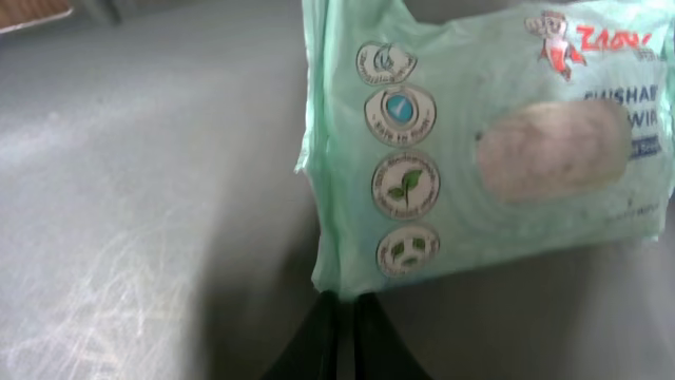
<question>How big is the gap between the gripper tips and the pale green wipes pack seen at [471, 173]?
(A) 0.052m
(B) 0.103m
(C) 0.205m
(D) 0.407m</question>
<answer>A</answer>
